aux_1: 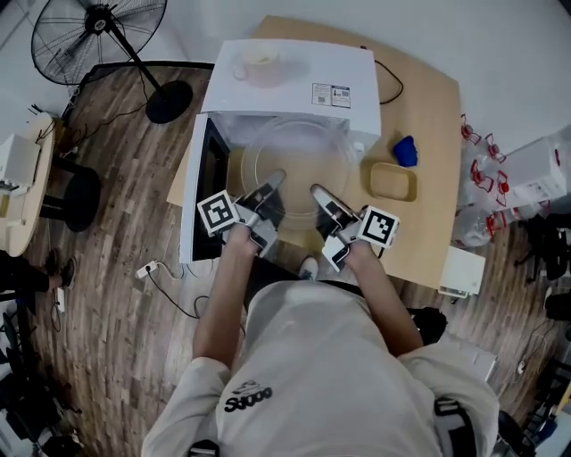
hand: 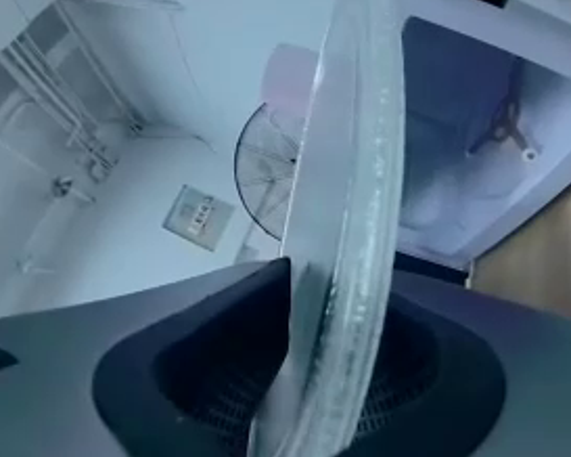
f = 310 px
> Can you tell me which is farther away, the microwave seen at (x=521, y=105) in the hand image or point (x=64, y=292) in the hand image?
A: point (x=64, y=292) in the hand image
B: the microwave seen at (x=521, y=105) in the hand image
A
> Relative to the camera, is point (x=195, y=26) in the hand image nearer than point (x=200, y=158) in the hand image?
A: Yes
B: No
A
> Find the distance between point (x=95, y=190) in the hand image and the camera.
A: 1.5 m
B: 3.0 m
B
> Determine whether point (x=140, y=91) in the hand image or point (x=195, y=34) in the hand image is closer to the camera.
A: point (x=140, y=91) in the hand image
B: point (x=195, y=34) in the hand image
B
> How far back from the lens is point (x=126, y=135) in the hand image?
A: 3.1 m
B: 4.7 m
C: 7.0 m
A
